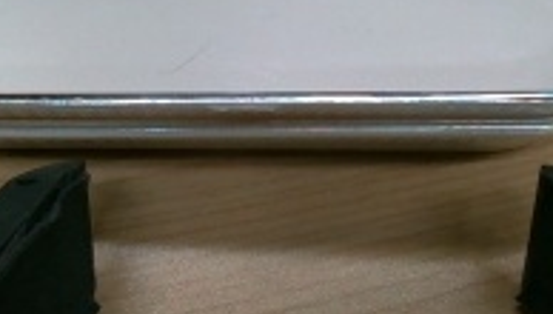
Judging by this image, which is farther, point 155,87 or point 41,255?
point 155,87

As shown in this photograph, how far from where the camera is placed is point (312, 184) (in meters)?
0.114

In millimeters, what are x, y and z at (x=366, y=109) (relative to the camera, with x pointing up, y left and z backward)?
(7, -13, -92)

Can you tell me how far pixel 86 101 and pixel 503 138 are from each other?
2.58 inches

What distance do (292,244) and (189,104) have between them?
33mm

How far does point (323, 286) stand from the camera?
0.104 meters

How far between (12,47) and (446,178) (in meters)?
0.088

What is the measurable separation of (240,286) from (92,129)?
0.035m

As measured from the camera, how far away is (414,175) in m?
0.115

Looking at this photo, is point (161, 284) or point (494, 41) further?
point (494, 41)

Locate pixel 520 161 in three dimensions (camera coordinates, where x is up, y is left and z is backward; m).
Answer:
(-0.001, -0.046, -0.118)

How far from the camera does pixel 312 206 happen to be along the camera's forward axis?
0.365 feet

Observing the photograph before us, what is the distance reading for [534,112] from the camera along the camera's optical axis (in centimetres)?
9.5

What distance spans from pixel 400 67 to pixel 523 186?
32 millimetres

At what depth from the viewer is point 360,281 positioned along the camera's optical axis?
0.105 meters

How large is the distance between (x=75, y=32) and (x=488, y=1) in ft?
0.280

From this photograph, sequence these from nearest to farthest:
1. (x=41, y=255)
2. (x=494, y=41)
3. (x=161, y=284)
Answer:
(x=41, y=255)
(x=161, y=284)
(x=494, y=41)

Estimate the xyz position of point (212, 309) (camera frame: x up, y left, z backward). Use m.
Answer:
(-0.025, 0.011, -0.101)

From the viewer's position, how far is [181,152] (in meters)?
0.116

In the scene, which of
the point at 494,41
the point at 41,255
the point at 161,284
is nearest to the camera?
the point at 41,255

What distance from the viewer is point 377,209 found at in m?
0.112

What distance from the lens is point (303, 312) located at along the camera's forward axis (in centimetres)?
10.2
